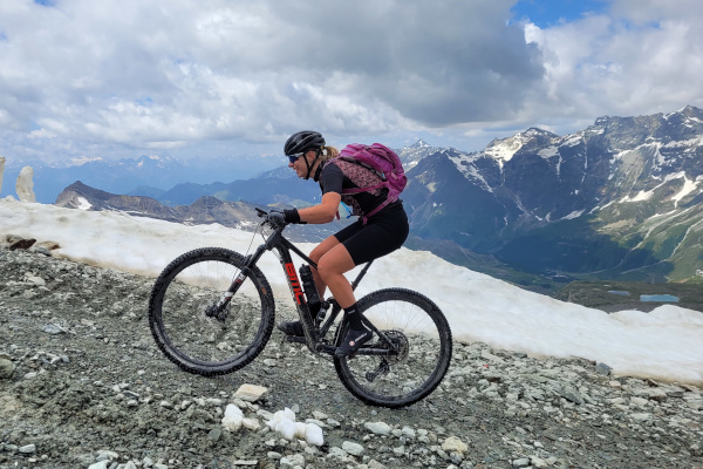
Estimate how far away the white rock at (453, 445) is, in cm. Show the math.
Edges: (441, 444), (468, 446)
True size ≈ 32.3 cm
Size in the image = √((468 − 441)² + (446 − 444)²) = 27 px
Focal length ≈ 450 px
Depth = focal length × true size ÷ size in the image = 450 × 32.3 ÷ 27 = 538.3 cm
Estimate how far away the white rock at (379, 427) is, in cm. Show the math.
Edges: (364, 427), (391, 427)
True size ≈ 33.5 cm
Size in the image = 391 − 364 = 27 px
Depth = focal length × true size ÷ size in the image = 450 × 33.5 ÷ 27 = 558.3 cm
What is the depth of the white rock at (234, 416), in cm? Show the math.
Edges: (232, 403), (232, 431)
True size ≈ 30.9 cm
Size in the image = 431 − 403 = 28 px
Depth = focal length × true size ÷ size in the image = 450 × 30.9 ÷ 28 = 496.6 cm
